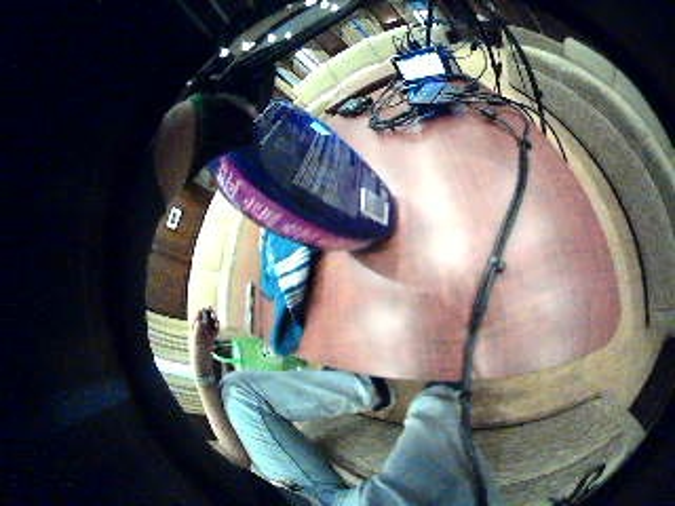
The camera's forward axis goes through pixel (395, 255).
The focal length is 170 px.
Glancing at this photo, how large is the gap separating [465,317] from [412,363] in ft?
0.236

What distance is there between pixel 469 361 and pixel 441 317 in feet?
0.170

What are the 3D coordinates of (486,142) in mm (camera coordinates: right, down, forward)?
(132, -166, 195)

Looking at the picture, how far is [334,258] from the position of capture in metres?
0.242

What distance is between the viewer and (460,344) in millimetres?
143

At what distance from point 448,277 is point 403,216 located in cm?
9.5

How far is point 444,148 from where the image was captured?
0.736ft

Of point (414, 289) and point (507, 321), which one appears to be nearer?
point (507, 321)

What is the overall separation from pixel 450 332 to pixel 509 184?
0.180 meters

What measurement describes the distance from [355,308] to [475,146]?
0.278 meters

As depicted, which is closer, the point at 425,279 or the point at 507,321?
the point at 507,321

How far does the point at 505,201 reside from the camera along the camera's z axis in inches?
6.46

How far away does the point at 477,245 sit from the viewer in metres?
0.166

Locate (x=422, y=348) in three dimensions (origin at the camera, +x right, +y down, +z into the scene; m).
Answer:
(0.027, 0.095, 0.157)

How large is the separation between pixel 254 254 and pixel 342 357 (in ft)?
1.484

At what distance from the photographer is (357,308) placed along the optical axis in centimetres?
20.1

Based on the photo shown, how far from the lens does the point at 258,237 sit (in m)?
0.427

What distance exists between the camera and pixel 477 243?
0.547 ft

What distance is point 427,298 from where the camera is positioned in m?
0.173

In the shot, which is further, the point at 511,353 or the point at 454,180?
the point at 454,180

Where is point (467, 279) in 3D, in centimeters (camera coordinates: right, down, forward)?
(7.1, 2.4, 16.2)
